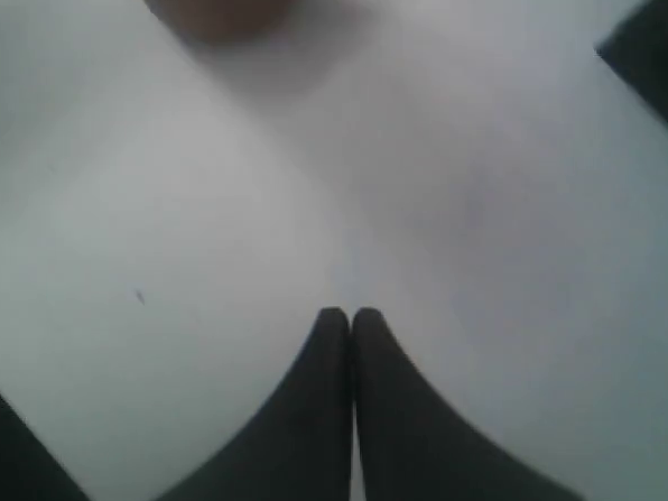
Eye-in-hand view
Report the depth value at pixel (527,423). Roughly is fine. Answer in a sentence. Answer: Seen from the camera, pixel (527,423) lies at a depth of 10 inches.
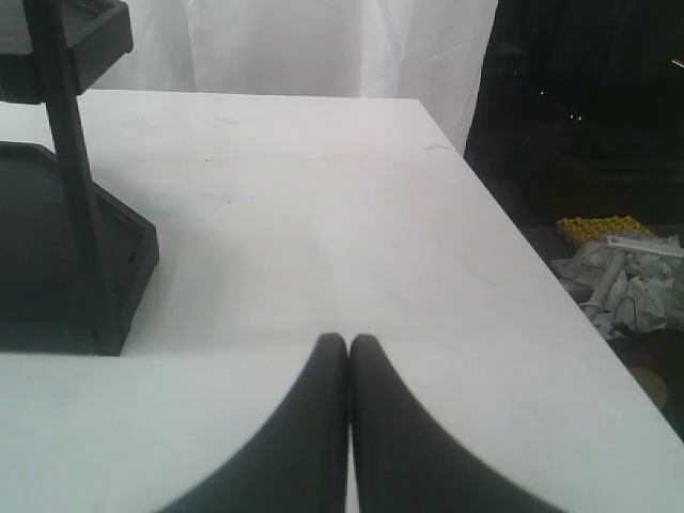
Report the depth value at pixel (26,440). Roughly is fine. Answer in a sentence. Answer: Seen from the camera, pixel (26,440) lies at a depth of 10 inches.
